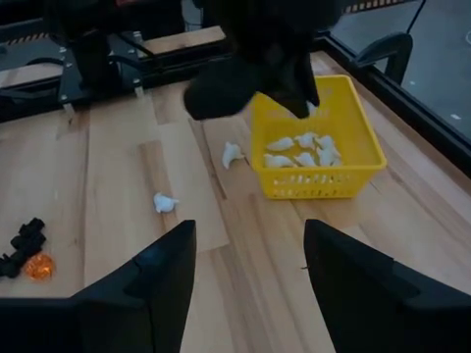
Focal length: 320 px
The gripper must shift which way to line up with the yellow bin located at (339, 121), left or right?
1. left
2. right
2
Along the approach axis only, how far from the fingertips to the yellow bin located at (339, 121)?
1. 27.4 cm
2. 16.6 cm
1
